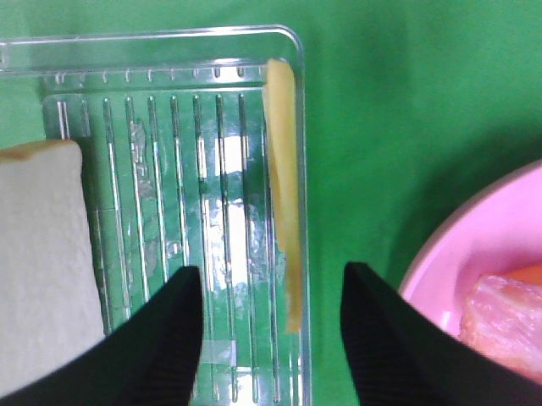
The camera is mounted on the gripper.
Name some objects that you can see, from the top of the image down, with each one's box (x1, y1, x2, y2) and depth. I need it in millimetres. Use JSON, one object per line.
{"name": "clear plastic tray", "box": [0, 25, 311, 405], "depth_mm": 202}
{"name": "bread slice", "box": [0, 140, 103, 396], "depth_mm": 176}
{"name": "pink bowl", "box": [400, 161, 542, 337], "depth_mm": 194}
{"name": "pink meat piece", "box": [460, 276, 542, 383], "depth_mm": 183}

